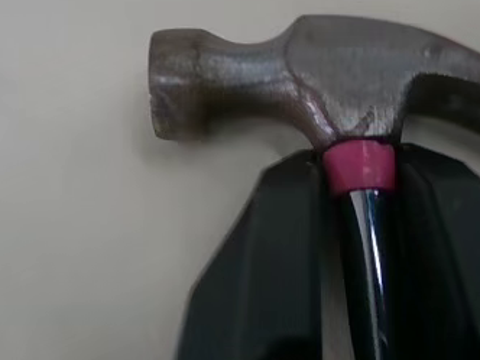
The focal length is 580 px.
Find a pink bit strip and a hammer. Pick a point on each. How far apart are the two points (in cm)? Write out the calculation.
Pink bit strip: pixel (356, 166), depth ≈ 9.1 cm
Hammer: pixel (340, 77), depth ≈ 9.7 cm
Difference across the image ≈ 1.5 cm
Depth difference = 9.7 - 9.1 = 0.6 cm
Total distance = sqrt(difference across the image^2 + depth difference^2) = sqrt(1.5^2 + 0.6^2) = 1.6 cm
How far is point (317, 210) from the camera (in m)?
0.078
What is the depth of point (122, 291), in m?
0.093
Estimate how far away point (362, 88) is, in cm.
9.7
